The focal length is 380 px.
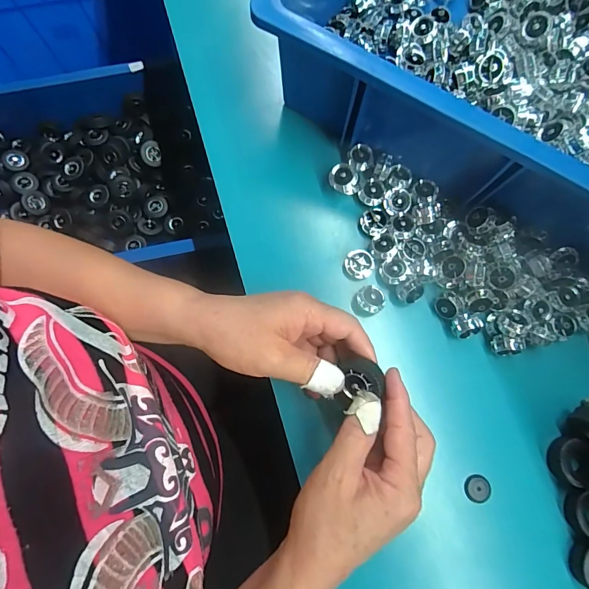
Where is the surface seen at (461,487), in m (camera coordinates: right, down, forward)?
(0.138, 0.160, 0.318)

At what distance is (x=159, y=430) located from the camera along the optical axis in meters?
0.265

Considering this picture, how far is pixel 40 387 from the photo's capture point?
19.0cm

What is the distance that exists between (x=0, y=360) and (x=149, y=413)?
102mm

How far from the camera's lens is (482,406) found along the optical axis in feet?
1.115

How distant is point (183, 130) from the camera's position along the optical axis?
1.951 ft

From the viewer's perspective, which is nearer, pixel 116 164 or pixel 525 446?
pixel 525 446

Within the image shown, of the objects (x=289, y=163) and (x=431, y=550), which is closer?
(x=431, y=550)

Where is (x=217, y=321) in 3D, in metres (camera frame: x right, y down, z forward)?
(-0.052, 0.018, 0.258)

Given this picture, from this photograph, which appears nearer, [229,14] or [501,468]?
[501,468]

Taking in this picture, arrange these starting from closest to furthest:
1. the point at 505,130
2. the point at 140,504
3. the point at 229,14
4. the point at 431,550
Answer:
1. the point at 140,504
2. the point at 505,130
3. the point at 431,550
4. the point at 229,14

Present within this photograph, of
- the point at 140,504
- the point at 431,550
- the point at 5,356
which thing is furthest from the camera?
the point at 431,550

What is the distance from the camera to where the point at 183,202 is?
0.584 metres

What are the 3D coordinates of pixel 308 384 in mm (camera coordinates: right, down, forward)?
(10, 63, 269)

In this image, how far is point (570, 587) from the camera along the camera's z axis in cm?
31.5

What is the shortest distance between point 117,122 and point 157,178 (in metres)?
0.110

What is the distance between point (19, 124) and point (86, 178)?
141mm

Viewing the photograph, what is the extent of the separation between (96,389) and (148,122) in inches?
20.19

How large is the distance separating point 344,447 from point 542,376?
21.6 centimetres

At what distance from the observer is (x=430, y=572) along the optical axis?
0.305m

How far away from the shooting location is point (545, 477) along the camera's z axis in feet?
1.060

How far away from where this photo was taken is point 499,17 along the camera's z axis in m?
0.375

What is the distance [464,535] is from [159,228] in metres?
0.526
